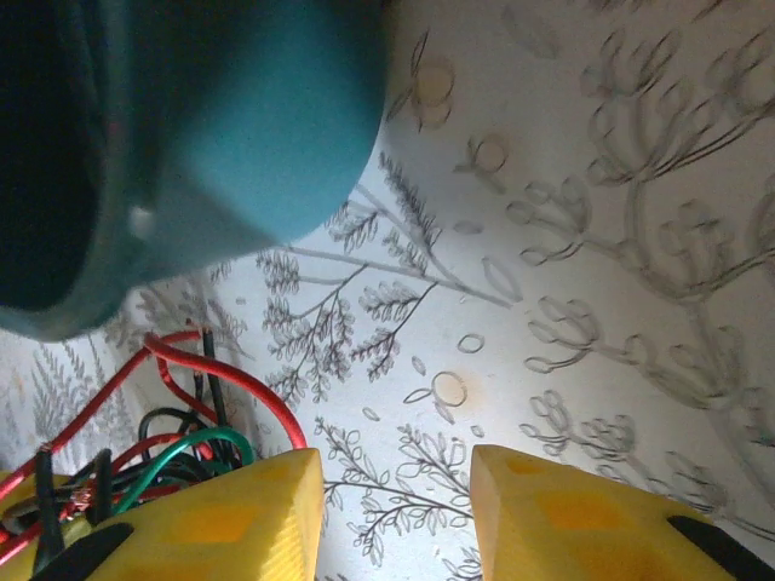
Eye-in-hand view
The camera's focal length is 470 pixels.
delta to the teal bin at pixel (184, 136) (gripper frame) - left 2.6 cm, up 6.5 cm, back 1.0 cm
